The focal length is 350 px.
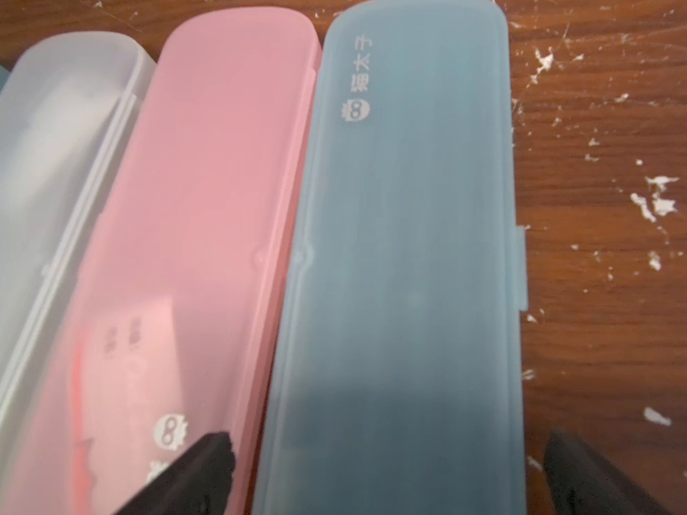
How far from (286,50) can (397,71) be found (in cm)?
5.5

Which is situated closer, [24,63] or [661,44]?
[661,44]

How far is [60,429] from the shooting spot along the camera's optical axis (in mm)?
122

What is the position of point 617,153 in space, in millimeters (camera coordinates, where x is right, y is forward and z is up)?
(108, 128, 38)

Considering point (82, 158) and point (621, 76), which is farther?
point (82, 158)

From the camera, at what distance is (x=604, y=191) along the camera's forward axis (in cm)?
12.5

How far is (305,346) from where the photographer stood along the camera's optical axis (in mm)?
113

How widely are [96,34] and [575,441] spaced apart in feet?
0.90

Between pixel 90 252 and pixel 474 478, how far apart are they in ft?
0.52

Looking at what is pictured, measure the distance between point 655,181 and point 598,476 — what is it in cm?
10.9

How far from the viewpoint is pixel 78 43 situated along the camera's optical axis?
0.660 ft

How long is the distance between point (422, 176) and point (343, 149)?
0.03 meters

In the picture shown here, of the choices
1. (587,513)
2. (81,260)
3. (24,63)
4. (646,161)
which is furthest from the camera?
(24,63)

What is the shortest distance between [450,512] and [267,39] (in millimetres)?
185

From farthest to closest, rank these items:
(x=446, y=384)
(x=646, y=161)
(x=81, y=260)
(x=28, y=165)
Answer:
(x=28, y=165)
(x=81, y=260)
(x=646, y=161)
(x=446, y=384)

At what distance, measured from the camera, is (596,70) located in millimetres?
141

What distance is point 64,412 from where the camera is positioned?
123mm

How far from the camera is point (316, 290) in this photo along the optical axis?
0.391ft

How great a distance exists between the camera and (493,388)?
3.76 inches

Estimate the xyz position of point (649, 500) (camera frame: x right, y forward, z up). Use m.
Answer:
(0.056, 0.060, -0.042)

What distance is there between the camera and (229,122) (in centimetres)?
15.3

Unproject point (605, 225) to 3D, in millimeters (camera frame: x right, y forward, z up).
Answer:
(97, 121, 11)

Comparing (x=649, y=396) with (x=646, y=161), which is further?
(x=646, y=161)
